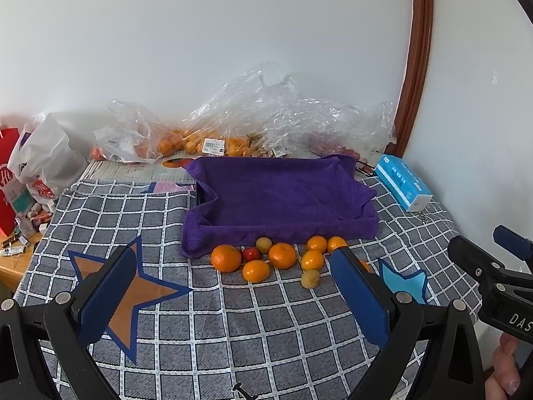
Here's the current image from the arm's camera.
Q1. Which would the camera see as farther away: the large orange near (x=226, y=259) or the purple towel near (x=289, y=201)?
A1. purple towel

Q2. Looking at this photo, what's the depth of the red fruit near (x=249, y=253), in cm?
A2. 31.9

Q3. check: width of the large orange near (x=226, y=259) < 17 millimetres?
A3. no

